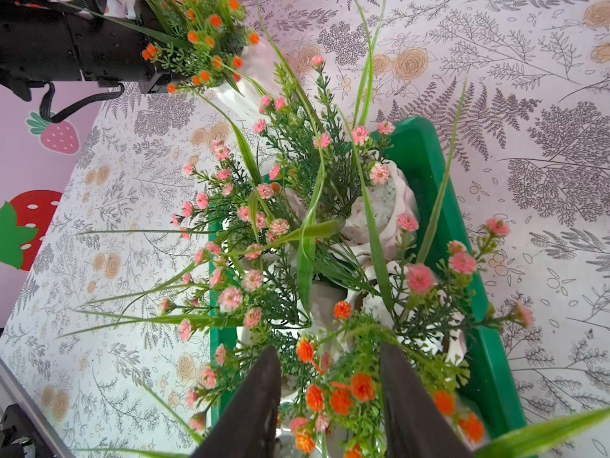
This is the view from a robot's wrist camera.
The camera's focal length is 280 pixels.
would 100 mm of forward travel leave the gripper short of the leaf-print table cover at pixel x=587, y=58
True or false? true
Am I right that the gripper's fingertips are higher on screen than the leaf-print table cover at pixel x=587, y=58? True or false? false
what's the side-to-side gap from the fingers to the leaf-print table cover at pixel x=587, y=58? 240 mm to the right
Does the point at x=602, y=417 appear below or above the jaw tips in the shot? below
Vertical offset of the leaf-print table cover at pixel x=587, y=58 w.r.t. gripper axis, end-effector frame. 90 mm up
